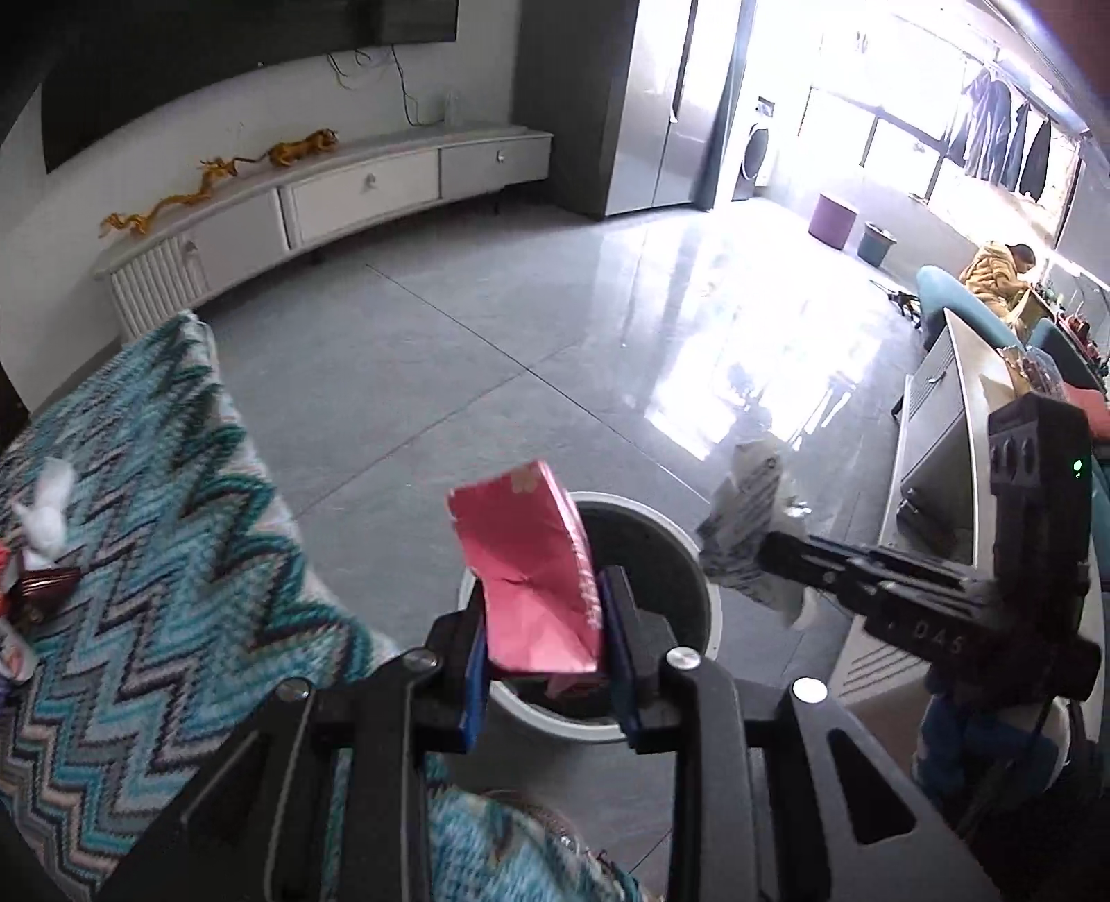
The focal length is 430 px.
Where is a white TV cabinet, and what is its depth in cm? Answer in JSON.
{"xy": [334, 202], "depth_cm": 106.6}
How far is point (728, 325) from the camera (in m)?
1.233
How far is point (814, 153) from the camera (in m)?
2.255
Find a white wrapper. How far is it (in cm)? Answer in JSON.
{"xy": [746, 521], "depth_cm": 15.9}
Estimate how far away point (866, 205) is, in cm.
221.5
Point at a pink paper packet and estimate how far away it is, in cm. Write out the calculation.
Position in the image: (528, 556)
Edges: (482, 589), (592, 560)
Size in the image = sqrt((592 - 482)**2 + (589 - 560)**2) = 114 px
True size ~ 2.8 cm
Depth = focal length * true size / size in the image = 430 * 2.8 / 114 = 10.6 cm
